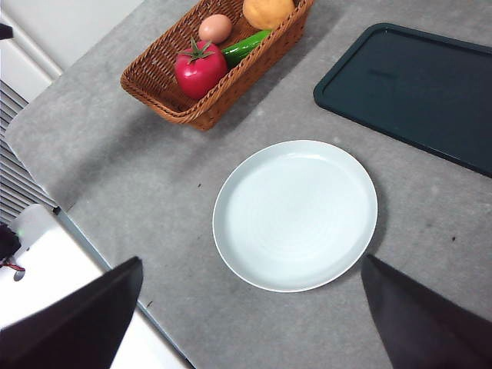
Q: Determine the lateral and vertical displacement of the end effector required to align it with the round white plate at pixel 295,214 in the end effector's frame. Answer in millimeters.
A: The gripper should go 49 millimeters to the right and 105 millimeters down.
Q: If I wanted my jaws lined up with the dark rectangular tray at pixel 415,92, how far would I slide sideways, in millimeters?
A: About 199 millimeters to the right.
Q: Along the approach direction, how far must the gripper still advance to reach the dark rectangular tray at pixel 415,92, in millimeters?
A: Close to 333 millimeters.
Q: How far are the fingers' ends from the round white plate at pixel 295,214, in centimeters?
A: 27.7 centimeters.
